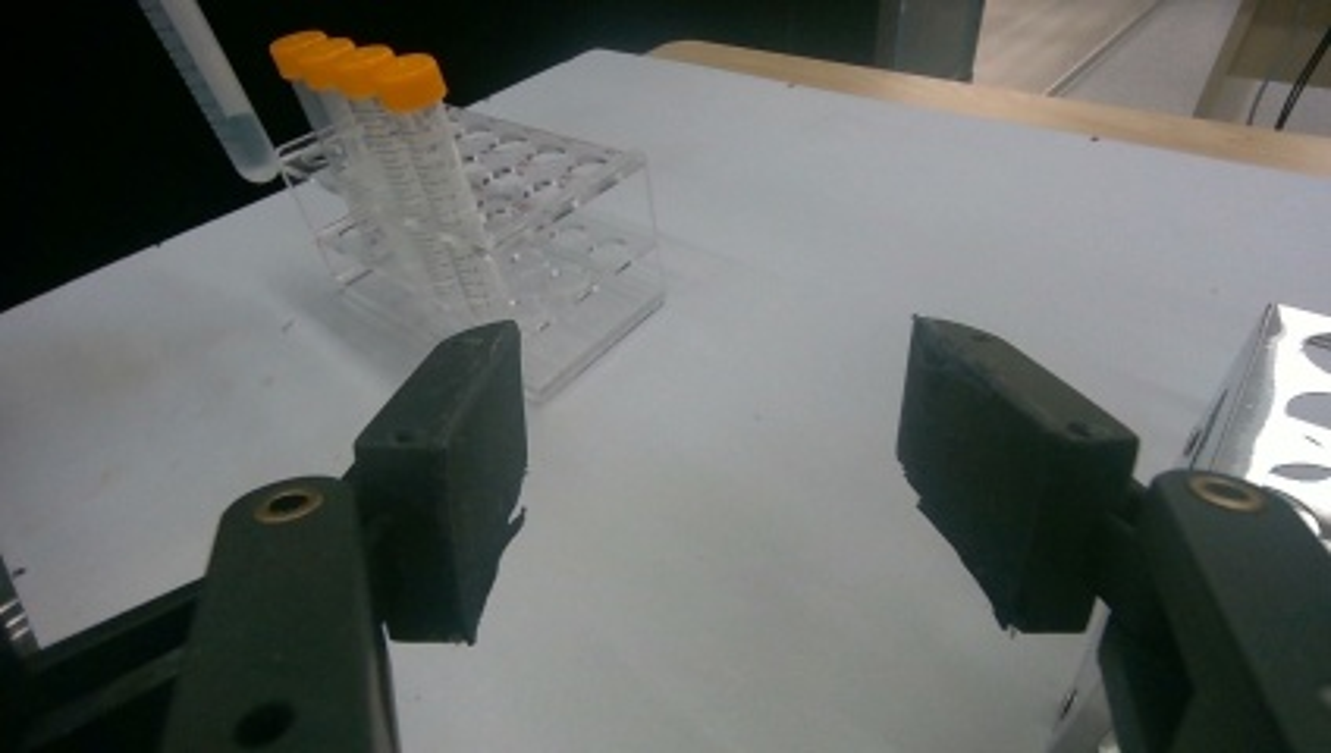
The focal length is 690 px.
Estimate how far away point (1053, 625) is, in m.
0.08
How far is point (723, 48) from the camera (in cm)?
61.9
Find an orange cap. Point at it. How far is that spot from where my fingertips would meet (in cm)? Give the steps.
Where the fingertips would meet: pixel (718, 416), depth ≈ 11.2 cm
Orange cap: pixel (409, 83), depth ≈ 21.2 cm
Ahead = object depth - fingertip depth = 21.2 - 11.2 = 10.0 cm
Right of the fingertips ≈ -8.9 cm
Down from the fingertips ≈ -9.8 cm
Distance = √(ahead² + right² + down²) = √(10.0² + (-8.9)² + (-9.8)²) = 16.6 cm
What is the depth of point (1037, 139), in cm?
38.7
